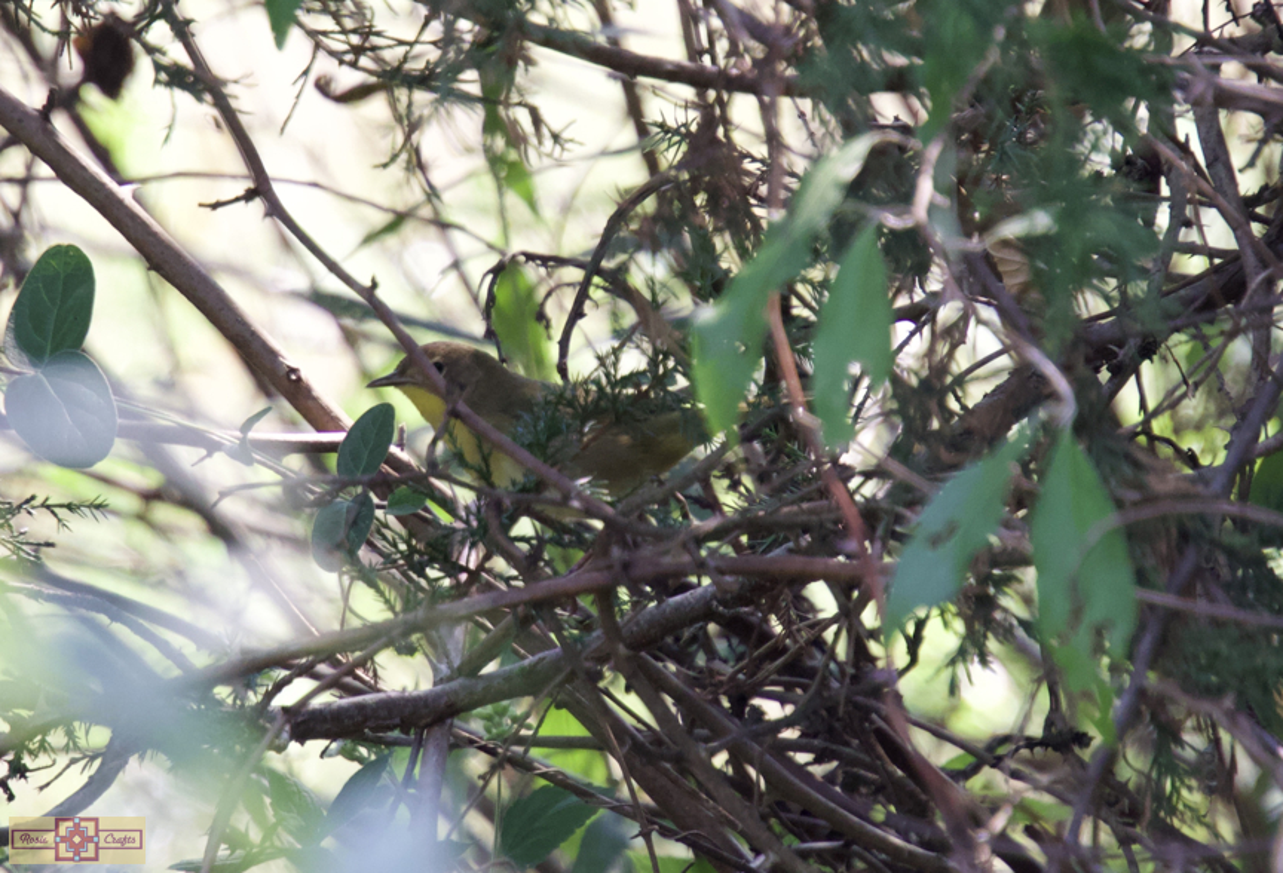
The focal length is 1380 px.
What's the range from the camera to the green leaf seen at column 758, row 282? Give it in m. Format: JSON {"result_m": 0.324}
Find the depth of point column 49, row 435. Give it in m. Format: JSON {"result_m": 0.478}
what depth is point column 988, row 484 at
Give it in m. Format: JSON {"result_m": 0.317}
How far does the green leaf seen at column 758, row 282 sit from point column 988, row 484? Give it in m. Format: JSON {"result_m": 0.071}
